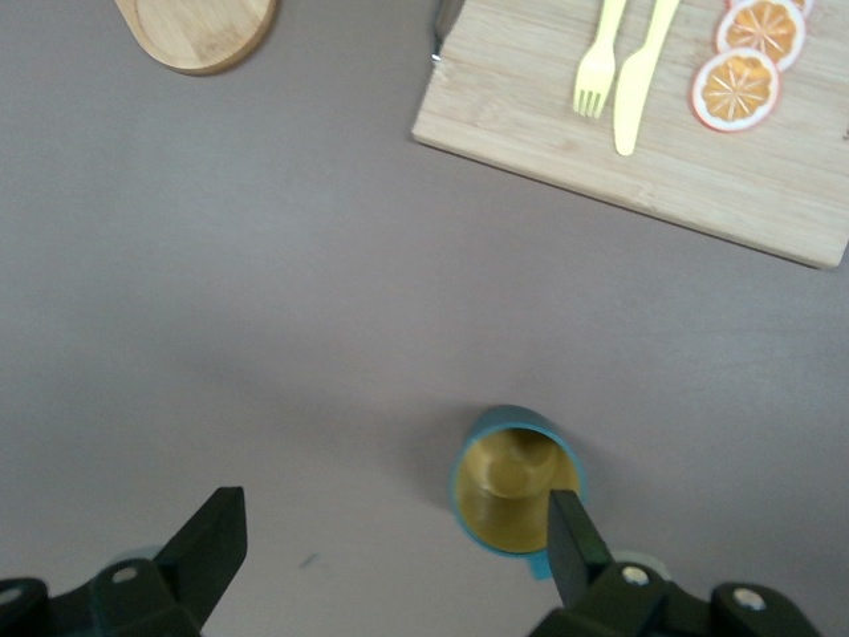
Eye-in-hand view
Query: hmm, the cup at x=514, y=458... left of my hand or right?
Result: My answer: right.
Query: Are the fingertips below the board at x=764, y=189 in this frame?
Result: Yes.
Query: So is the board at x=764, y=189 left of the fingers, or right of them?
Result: Going by the photo, right.
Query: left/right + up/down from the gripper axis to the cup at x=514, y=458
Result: Move the gripper 8 centimetres right and 6 centimetres down.
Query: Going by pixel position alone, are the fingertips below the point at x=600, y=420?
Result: Yes.
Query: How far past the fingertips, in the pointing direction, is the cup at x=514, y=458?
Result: It's 23 centimetres.
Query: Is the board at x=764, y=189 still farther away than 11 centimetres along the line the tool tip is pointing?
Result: Yes
